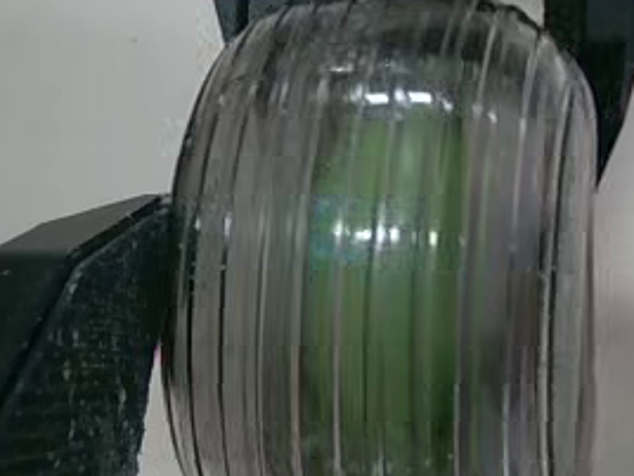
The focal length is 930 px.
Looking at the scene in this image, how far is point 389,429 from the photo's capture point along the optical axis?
0.095 metres

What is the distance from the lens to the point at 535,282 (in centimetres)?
9.6

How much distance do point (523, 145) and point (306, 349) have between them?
0.103 ft

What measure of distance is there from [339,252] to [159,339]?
22 millimetres

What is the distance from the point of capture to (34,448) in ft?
0.223

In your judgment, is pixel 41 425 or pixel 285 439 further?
pixel 285 439

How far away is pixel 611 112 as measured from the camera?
14.7 centimetres

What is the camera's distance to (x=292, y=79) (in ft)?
0.331

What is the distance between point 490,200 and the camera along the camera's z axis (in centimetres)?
9.5

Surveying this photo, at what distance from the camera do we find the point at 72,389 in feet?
0.242

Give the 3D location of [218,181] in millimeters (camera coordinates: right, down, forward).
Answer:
(-10, -6, 99)

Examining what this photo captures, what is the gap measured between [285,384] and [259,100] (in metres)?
0.030

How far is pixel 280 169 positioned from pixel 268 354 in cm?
1.9

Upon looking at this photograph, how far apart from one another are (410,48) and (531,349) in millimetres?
35

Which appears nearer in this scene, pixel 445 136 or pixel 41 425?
pixel 41 425

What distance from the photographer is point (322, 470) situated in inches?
3.87

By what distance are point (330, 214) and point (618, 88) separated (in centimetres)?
7.2

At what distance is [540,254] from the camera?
0.317 ft

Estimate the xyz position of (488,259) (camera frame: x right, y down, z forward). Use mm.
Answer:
(18, 2, 94)

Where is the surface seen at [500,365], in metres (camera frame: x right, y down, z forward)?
(0.019, 0.013, 0.095)
